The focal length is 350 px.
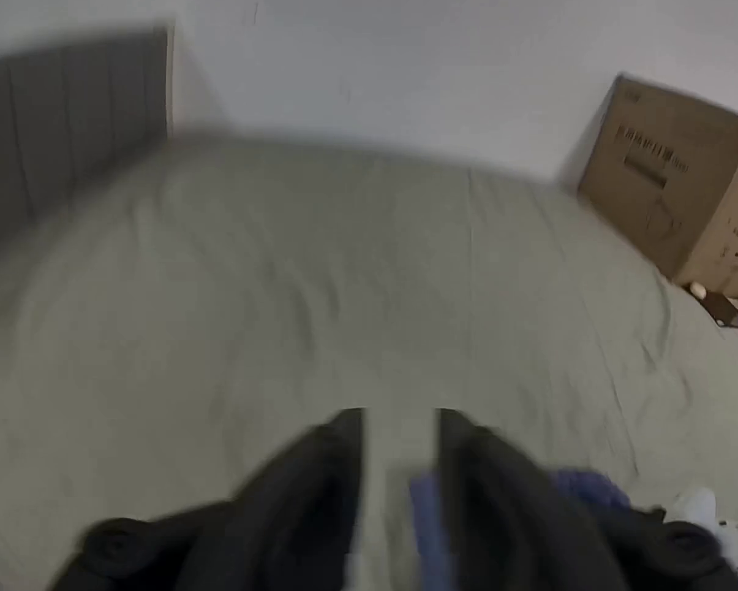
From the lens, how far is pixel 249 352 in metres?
0.36

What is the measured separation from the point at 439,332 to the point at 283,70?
3.053 ft

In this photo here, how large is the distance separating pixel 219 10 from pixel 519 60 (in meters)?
0.95

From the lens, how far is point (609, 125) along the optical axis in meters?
0.93

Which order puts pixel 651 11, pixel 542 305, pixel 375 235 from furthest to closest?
1. pixel 651 11
2. pixel 375 235
3. pixel 542 305

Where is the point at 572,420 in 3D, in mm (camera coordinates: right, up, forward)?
(232, -152, 346)

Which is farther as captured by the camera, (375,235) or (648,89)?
(648,89)

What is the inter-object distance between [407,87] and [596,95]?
0.68 meters

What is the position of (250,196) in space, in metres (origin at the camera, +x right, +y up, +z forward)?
(-0.232, 0.186, 0.631)

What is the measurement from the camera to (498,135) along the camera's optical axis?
3.365 ft

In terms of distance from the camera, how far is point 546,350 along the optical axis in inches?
16.96

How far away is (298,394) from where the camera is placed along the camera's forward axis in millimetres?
332

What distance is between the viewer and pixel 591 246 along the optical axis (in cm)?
72.4

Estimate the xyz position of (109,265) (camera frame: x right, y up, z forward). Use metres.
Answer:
(-0.373, 0.033, 0.414)

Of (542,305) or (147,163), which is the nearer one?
(542,305)

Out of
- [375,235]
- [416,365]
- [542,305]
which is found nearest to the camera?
[416,365]

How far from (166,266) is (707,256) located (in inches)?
46.33

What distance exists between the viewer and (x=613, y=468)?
298 millimetres

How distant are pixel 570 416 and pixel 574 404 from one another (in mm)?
21

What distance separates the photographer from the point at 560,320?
486 mm

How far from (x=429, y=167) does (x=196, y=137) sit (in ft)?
2.29

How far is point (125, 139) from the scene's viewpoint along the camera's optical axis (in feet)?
2.35

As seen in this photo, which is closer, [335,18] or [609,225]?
[335,18]
